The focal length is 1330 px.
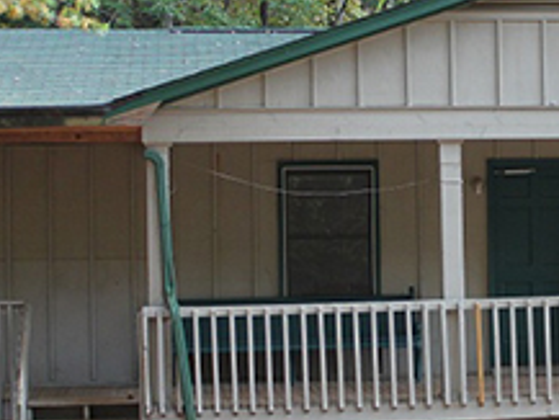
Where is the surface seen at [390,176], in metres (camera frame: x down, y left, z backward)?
(-0.34, -1.13, -13.65)

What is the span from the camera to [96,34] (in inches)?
617

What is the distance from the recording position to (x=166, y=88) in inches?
441

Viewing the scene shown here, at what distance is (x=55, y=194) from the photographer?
13689mm

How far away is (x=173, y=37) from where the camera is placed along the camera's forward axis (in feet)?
52.0

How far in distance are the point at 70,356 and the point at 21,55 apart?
11.2 ft

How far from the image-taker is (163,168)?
1148 centimetres

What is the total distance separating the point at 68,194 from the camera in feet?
45.0

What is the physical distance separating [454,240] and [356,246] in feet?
7.54

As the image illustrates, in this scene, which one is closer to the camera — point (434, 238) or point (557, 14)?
point (557, 14)

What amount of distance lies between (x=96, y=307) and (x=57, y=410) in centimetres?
126

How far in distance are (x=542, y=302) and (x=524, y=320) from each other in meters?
2.16

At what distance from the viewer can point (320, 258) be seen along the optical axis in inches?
536

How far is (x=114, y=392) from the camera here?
41.9 ft

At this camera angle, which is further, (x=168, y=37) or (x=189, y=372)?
(x=168, y=37)

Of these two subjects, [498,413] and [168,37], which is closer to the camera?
[498,413]

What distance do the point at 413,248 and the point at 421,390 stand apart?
207 cm

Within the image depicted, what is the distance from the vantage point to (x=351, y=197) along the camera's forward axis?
13621 millimetres

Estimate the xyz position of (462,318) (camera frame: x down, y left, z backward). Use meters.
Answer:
(0.93, -1.56, -11.32)

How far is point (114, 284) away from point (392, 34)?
13.4ft

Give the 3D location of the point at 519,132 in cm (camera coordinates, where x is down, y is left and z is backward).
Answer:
(-68, -209, -1152)
